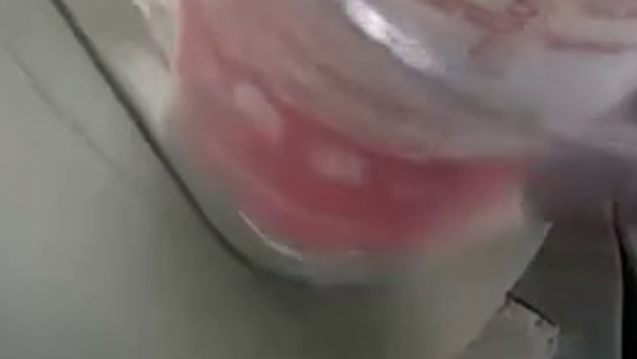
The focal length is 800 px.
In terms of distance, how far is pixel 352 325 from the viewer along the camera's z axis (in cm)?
15.2

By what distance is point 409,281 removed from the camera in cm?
15.6

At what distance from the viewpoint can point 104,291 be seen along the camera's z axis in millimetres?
147

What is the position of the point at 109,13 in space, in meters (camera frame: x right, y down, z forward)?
(-0.038, -0.032, 0.162)

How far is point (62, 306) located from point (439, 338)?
65 mm

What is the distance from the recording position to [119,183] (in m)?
0.153

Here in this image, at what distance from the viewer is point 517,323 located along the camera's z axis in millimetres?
69

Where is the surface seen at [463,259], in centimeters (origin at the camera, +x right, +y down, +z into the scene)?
(2.9, 1.6, 16.0)

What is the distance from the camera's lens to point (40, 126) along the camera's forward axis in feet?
0.504

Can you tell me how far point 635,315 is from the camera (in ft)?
0.248

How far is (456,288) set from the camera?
0.520ft

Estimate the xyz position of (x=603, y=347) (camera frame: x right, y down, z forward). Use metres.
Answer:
(0.024, 0.014, 0.065)

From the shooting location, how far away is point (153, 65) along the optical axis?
16.0cm
